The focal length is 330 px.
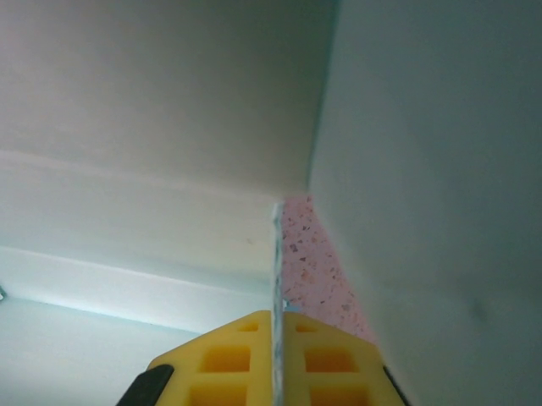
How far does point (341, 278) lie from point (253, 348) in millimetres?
110

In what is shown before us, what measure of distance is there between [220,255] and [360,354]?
0.06 metres

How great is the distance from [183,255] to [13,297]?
0.07 m

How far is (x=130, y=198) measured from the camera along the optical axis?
0.10m

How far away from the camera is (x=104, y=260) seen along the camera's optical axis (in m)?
0.12

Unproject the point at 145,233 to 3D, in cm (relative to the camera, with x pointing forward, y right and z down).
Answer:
(10.9, -4.2, 0.9)

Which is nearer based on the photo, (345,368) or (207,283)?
(345,368)

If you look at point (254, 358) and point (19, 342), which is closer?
point (254, 358)

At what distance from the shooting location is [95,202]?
103mm

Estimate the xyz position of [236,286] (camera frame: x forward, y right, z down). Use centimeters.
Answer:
(12.2, -1.3, 2.9)

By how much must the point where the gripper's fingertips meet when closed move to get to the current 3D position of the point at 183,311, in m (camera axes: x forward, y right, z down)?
(0.029, -0.034, 0.004)

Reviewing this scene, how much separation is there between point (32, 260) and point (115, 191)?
4.5cm

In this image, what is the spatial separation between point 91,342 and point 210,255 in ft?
0.18

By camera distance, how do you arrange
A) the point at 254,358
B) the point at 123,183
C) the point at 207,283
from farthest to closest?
the point at 207,283, the point at 123,183, the point at 254,358

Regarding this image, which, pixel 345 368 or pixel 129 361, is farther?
pixel 129 361

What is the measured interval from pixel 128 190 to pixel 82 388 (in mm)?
69

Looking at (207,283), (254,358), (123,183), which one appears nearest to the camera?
(254,358)

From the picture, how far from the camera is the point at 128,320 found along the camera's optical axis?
0.12 metres

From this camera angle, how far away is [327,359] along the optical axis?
0.236 feet

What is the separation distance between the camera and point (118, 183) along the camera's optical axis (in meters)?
0.10

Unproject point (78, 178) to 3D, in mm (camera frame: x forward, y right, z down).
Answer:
(99, -58, -9)

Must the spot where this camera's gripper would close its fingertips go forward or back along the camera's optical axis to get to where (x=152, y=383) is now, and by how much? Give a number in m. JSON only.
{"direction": "back", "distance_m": 0.035}

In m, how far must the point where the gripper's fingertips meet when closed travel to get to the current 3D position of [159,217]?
0.05

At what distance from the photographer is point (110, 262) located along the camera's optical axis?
11.6 centimetres

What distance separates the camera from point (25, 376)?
111 mm

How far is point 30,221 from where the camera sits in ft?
0.35

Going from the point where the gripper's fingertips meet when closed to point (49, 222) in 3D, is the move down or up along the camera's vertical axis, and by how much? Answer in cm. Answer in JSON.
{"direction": "up", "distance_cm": 3.0}
